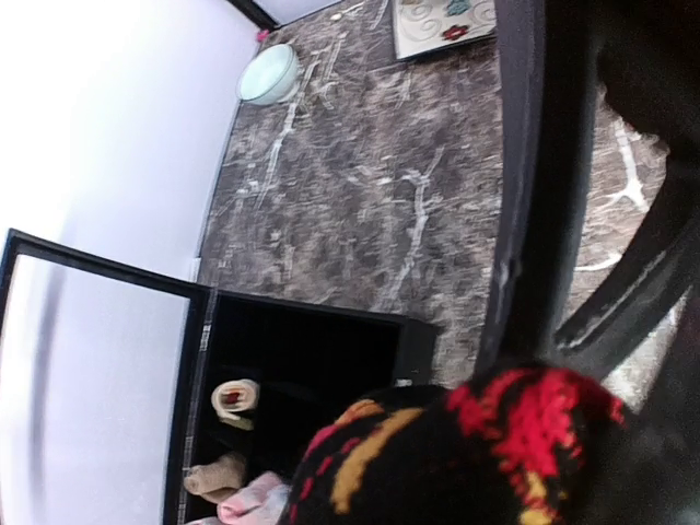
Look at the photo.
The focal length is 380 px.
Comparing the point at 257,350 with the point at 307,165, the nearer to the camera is the point at 257,350.
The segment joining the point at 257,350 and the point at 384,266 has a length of 17 cm.
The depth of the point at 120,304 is 49 cm.
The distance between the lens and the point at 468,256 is 34 cm.
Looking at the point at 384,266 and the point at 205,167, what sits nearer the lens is the point at 384,266.
